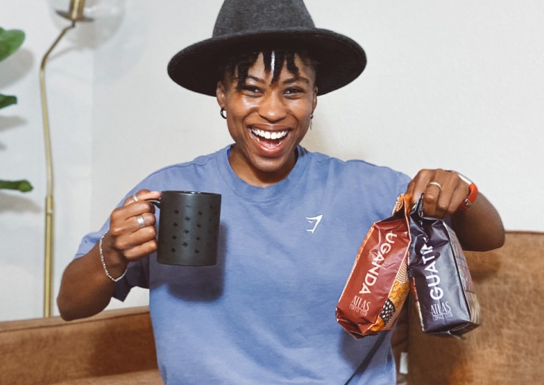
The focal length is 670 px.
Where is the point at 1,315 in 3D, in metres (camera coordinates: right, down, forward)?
(-1.00, 0.45, 2.49)

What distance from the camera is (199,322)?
111 centimetres

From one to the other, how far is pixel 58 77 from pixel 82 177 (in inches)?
15.9

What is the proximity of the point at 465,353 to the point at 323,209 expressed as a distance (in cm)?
47

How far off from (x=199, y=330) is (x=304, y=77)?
0.46m

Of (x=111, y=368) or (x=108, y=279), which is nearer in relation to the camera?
(x=108, y=279)

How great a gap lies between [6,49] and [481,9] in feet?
4.81

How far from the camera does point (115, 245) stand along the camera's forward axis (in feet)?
3.21

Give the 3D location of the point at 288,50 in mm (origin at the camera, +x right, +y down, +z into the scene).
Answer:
(27, -238, 1121)

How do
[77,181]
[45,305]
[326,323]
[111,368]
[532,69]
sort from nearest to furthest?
[326,323], [532,69], [111,368], [45,305], [77,181]

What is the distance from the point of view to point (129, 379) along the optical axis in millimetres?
1726

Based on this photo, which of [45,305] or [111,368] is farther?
[45,305]

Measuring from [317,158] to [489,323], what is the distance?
19.1 inches

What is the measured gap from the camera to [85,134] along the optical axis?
271 cm

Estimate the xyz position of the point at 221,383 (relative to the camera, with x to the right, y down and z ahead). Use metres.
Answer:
(-0.08, 0.30, 1.07)

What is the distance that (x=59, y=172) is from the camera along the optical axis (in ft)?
8.64

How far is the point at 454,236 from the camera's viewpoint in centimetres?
94

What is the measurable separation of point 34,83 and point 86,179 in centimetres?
43

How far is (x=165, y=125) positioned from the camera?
2.40m

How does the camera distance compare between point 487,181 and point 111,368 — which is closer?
point 487,181

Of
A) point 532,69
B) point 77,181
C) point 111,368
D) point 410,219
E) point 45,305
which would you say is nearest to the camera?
point 410,219

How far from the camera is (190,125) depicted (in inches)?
90.5

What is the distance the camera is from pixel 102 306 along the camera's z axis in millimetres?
1121
